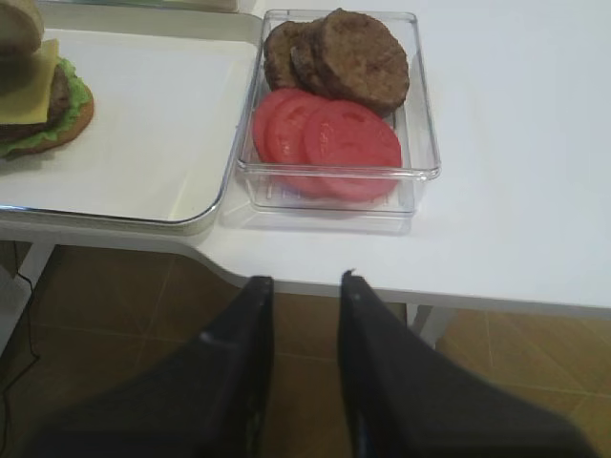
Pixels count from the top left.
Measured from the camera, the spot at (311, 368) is 105.9 centimeters away.
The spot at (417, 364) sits 7.6 centimeters from the camera.
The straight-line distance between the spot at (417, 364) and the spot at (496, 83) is 40.8 centimeters.
